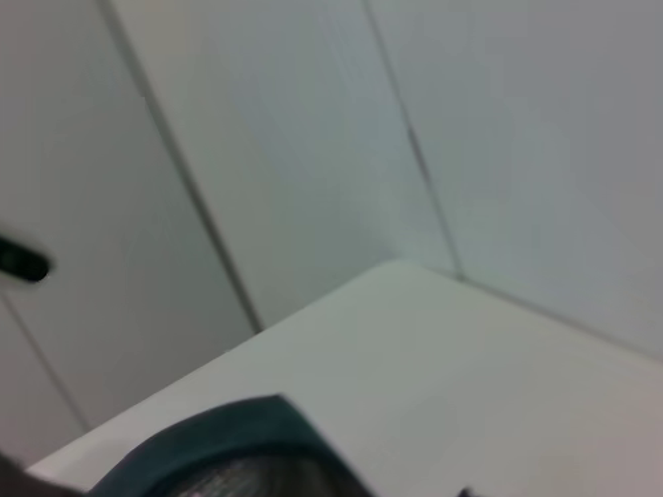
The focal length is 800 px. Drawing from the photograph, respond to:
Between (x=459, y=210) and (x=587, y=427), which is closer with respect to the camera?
(x=587, y=427)

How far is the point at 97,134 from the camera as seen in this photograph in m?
1.365

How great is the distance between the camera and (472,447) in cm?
54.2

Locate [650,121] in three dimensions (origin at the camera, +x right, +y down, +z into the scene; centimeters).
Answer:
(17.8, -7.1, 45.4)

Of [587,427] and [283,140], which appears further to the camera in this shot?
[283,140]

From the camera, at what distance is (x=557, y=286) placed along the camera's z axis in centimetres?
61.8

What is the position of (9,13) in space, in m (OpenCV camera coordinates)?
(-0.503, -0.367, 1.265)

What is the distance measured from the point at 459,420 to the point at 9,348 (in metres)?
1.104

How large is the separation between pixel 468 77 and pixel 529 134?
0.202ft

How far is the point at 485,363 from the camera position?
617 mm

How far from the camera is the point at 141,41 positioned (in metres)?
1.231

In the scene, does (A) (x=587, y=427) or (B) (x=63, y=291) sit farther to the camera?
(B) (x=63, y=291)

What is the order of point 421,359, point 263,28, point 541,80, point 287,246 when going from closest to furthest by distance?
point 541,80 < point 421,359 < point 263,28 < point 287,246

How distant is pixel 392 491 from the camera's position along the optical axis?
0.532 metres

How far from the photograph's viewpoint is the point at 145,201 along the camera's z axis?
1.426m

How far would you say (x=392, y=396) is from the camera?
2.032 ft

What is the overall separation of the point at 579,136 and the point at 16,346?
1210 mm

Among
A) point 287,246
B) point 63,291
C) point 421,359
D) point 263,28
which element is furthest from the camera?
point 63,291

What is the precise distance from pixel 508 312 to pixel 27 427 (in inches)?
44.80

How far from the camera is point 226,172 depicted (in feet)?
3.924

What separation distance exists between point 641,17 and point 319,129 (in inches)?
17.17

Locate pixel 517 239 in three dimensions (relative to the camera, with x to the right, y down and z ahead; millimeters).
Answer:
(145, -7, 629)

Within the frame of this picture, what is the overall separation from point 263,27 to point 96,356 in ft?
2.916
